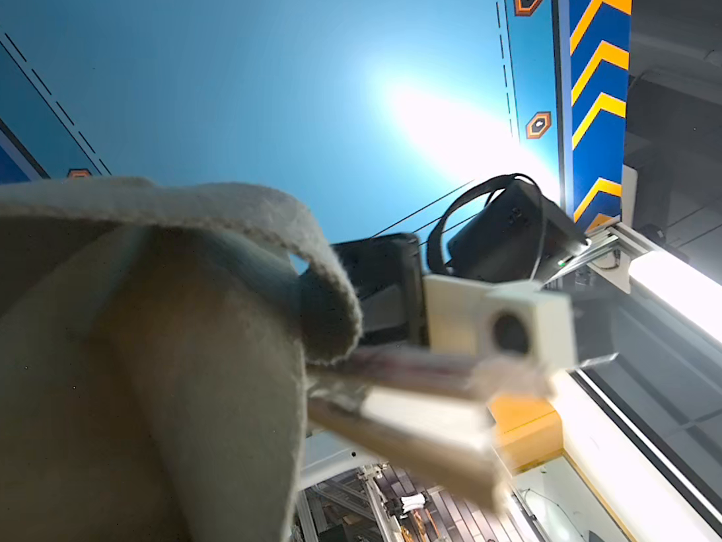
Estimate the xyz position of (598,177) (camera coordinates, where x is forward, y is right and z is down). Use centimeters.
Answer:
(93.2, 40.4, -15.6)

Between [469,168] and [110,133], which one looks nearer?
[110,133]

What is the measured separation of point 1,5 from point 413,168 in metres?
0.622

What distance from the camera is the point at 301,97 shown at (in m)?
0.644

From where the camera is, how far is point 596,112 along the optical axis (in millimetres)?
845

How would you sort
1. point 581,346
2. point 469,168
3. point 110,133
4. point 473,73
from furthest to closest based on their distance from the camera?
point 469,168 → point 473,73 → point 110,133 → point 581,346

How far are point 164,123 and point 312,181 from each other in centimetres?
24.8

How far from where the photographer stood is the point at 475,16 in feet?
2.215

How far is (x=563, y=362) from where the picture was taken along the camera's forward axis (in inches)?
8.44

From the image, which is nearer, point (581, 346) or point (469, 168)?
point (581, 346)

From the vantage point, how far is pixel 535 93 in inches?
30.77

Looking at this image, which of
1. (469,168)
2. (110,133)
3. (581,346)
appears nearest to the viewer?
(581,346)

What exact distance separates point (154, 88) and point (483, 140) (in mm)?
528

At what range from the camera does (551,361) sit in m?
0.209

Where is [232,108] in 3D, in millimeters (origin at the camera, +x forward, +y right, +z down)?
(613, -186, -219)

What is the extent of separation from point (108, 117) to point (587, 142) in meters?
0.783

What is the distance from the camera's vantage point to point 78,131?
546 millimetres

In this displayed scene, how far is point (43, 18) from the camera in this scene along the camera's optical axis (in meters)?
0.464

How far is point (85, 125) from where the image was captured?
546mm

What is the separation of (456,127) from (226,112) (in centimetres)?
36.8

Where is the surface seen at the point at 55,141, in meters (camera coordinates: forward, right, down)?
(0.542, -0.428, -0.174)

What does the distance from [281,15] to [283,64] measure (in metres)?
0.056
